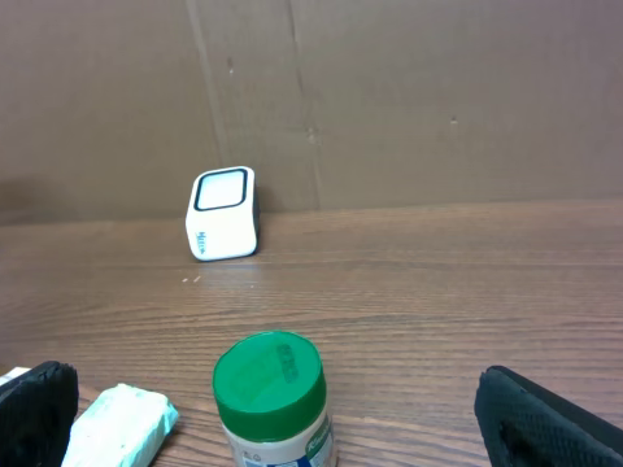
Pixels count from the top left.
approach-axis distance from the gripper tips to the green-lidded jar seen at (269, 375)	11.3 cm
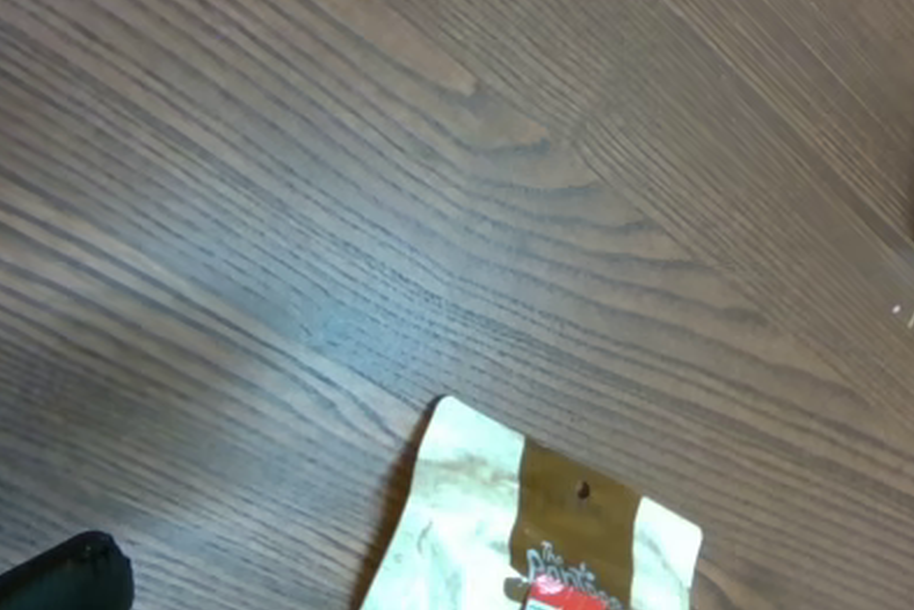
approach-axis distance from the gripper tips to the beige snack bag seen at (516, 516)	15.1 cm
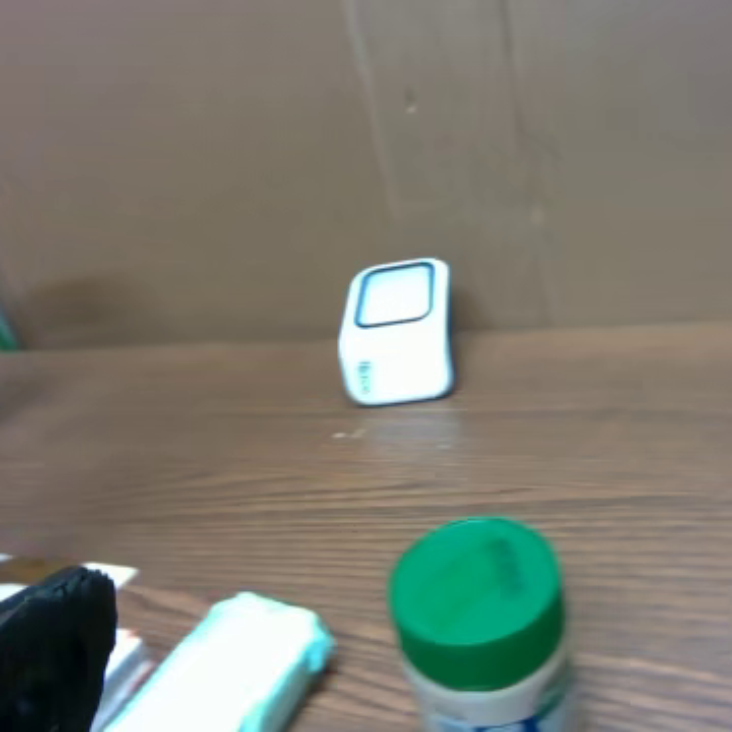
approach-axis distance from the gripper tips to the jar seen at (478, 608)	10.3 cm
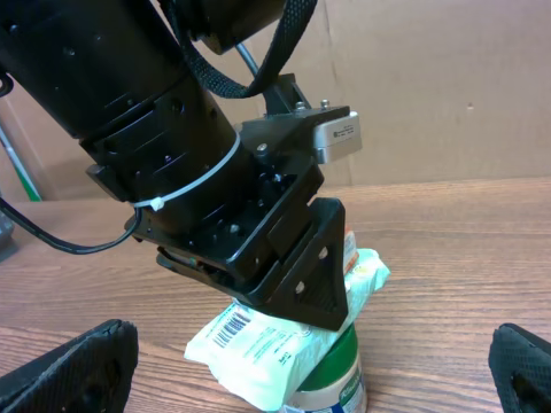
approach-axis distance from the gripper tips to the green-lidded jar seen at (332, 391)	8.9 cm
